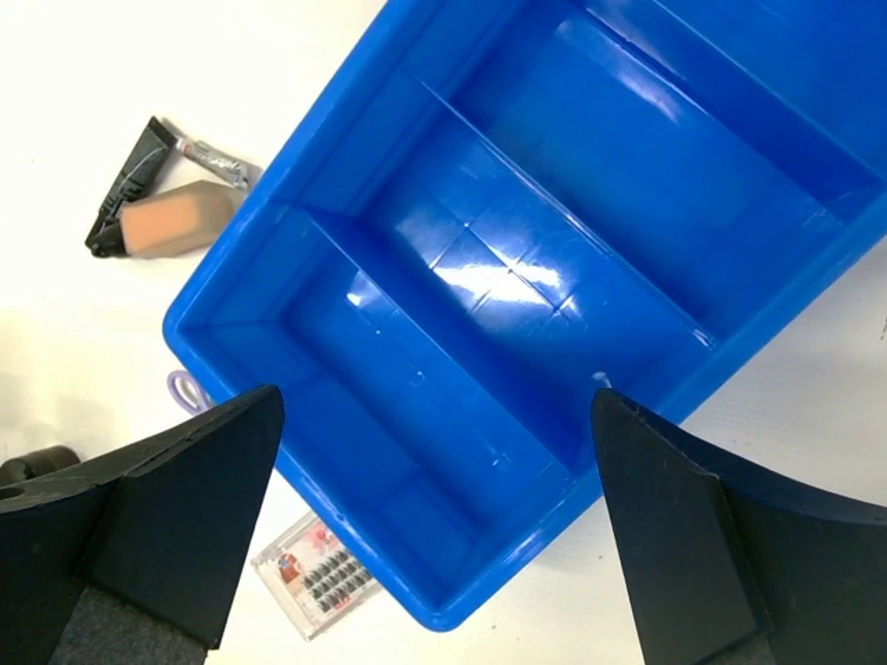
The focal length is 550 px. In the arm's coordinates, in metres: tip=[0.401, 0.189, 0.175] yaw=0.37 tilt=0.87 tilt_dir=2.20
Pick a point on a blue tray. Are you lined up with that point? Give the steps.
Blue tray: pixel (534, 204)
Going straight down, the gripper lands at: (531, 353)
Offset right in the picture ≈ 0.002 m
Offset up in the picture ≈ 0.079 m
Picture right, in the arm's axes = (cos(yaw), sin(yaw)) = (cos(0.37), sin(0.37)) = (0.932, 0.362)
Picture up, in the arm's axes = (-sin(yaw), cos(yaw)) = (-0.362, 0.932)
Move = offset right × picture right + offset up × picture up = 0.002 × (0.932, 0.362) + 0.079 × (-0.362, 0.932) = (-0.027, 0.074) m
Goal = tip + move = (0.401, 0.189) + (-0.027, 0.074) = (0.374, 0.263) m
Length of the move = √((-0.027)² + 0.074²) = 0.079 m
Lined up (within 0.02 m)? 0.079 ≥ 0.02, so no
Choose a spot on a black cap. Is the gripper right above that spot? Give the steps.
Black cap: pixel (106, 243)
Going straight down, the gripper lands at: (531, 353)
Offset right in the picture ≈ -0.269 m
Offset up in the picture ≈ 0.066 m
Picture right, in the arm's axes = (cos(yaw), sin(yaw)) = (cos(0.37), sin(0.37)) = (0.932, 0.362)
Picture up, in the arm's axes = (-sin(yaw), cos(yaw)) = (-0.362, 0.932)
Move = offset right × picture right + offset up × picture up = -0.269 × (0.932, 0.362) + 0.066 × (-0.362, 0.932) = (-0.275, -0.036) m
Goal = tip + move = (0.401, 0.189) + (-0.275, -0.036) = (0.126, 0.153) m
Length of the move = √((-0.275)² + (-0.036)²) = 0.277 m
Lined up (within 0.02 m)? 0.277 ≥ 0.02, so no
